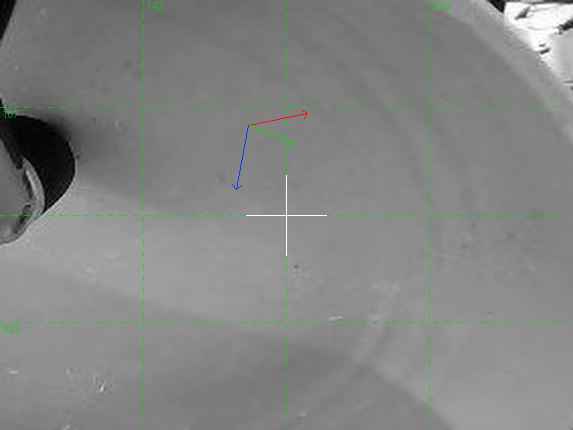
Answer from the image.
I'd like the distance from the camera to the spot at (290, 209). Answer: 14.4 cm.
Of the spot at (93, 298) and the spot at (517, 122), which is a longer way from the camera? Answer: The spot at (93, 298).
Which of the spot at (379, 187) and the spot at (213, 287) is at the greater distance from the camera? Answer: The spot at (213, 287).
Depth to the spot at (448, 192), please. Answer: 13.3 cm.
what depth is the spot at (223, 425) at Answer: 18.6 cm.
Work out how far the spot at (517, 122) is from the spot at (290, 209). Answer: 4.9 cm.
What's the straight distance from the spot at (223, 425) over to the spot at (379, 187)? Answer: 9.0 cm.
